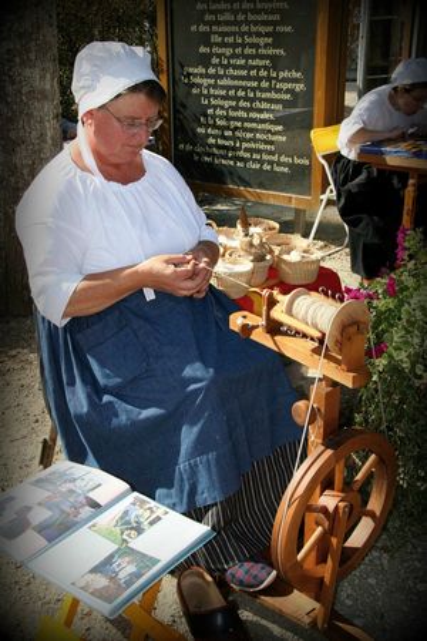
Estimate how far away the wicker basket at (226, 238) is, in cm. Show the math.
Endpoints: (218, 227), (224, 254)
Actual size ≈ 14.2 cm
Apparent size = sqrt((224 - 218)^2 + (254 - 227)^2) = 28 px
Focal length ≈ 630 px
Depth = focal length * actual size / apparent size = 630 * 14.2 / 28 = 319.5 cm
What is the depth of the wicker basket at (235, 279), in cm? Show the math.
Endpoints: (212, 279), (251, 279)
Actual size ≈ 16.9 cm
Apparent size = 251 - 212 = 39 px
Depth = focal length * actual size / apparent size = 630 * 16.9 / 39 = 273.0 cm
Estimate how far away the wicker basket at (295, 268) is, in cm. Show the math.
Endpoints: (275, 264), (320, 264)
Actual size ≈ 20.4 cm
Apparent size = 320 - 275 = 45 px
Depth = focal length * actual size / apparent size = 630 * 20.4 / 45 = 285.6 cm
